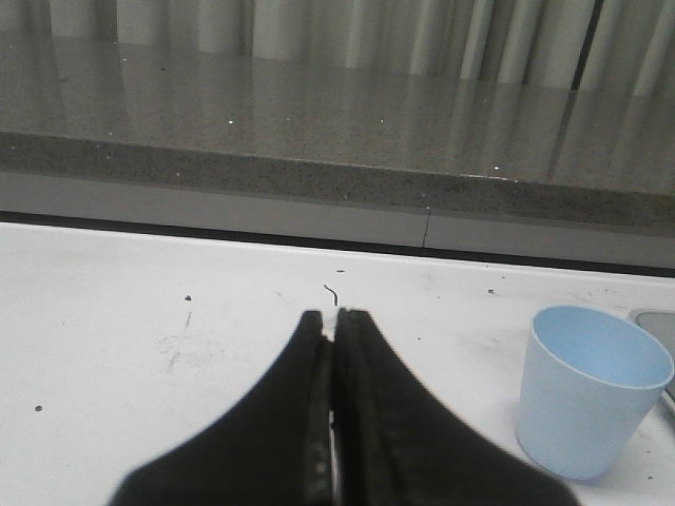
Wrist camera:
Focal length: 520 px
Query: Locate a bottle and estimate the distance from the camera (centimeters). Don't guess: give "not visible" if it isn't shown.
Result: not visible
Query: Let me know the depth of point column 565, row 388. Tell me briefly.
Result: Looks like 27.6 centimeters.
Query: Tell me how far into the scene the cup sits, measured from the camera. Tell me briefly. Don't guess: give "not visible" if it isn't shown.
Result: Approximately 26.9 centimeters.
